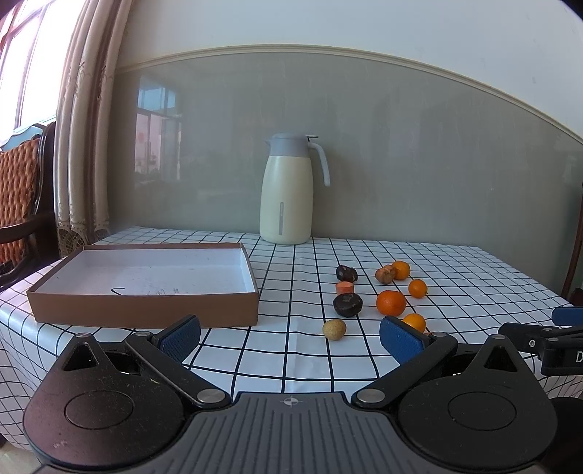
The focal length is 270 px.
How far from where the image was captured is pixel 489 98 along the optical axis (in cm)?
63.0

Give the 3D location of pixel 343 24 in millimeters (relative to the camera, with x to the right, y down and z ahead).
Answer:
(158, -689, 604)

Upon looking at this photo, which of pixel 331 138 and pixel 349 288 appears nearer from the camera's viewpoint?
pixel 349 288

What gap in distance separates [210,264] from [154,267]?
11.0 cm

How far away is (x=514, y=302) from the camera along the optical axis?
38.7 centimetres

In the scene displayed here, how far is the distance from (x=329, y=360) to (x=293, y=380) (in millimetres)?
49

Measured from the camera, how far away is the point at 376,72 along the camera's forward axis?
0.64 m

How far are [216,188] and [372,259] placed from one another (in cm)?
47.0

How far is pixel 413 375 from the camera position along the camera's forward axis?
6.8cm

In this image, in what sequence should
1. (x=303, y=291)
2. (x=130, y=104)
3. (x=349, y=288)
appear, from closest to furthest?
(x=349, y=288)
(x=303, y=291)
(x=130, y=104)

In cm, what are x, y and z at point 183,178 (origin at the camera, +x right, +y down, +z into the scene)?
(-32.1, -21.5, 74.3)

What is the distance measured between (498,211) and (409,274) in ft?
1.89

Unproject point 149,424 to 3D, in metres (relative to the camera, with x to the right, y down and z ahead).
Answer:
(-0.032, 0.038, 0.045)

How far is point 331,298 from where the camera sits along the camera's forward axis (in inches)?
16.26

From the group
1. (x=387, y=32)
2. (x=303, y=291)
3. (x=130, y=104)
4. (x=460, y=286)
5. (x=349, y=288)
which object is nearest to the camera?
(x=349, y=288)

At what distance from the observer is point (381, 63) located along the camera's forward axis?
632mm

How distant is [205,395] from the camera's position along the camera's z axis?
0.06m

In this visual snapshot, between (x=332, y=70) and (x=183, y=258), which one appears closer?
(x=183, y=258)

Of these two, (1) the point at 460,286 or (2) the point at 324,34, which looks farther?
(2) the point at 324,34

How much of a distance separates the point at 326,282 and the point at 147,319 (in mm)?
296

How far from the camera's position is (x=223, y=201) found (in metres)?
0.76

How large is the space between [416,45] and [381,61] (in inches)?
6.26

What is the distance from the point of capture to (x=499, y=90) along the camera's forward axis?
2.018ft
